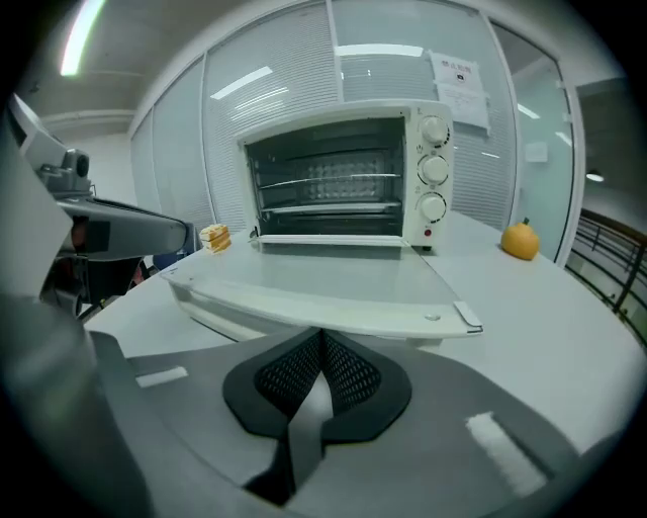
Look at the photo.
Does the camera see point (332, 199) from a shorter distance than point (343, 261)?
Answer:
no
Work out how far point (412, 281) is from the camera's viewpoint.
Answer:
7.4 in
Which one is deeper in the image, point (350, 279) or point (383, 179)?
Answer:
point (383, 179)
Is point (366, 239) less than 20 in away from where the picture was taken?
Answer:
yes
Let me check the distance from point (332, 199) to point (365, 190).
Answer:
4.4 in
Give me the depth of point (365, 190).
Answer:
17.9 in
